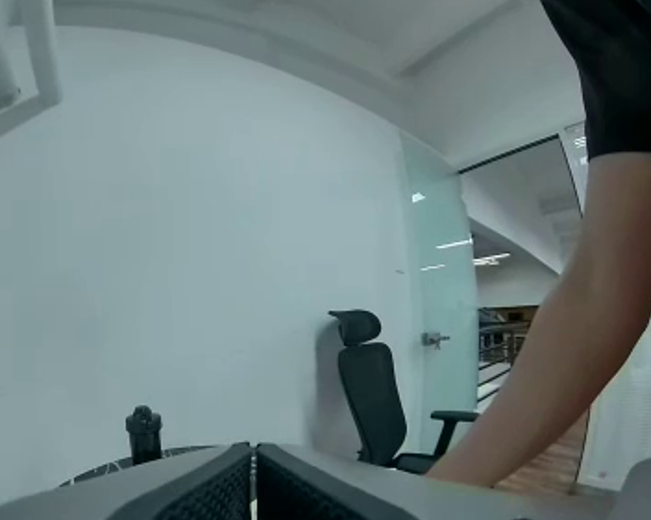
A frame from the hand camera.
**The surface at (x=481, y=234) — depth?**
around 307.2 centimeters

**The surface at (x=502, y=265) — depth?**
around 410.6 centimeters

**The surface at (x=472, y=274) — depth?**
around 250.3 centimeters

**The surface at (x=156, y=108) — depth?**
around 104.1 centimeters

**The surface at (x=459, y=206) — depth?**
around 259.0 centimeters

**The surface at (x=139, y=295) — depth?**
around 84.1 centimeters

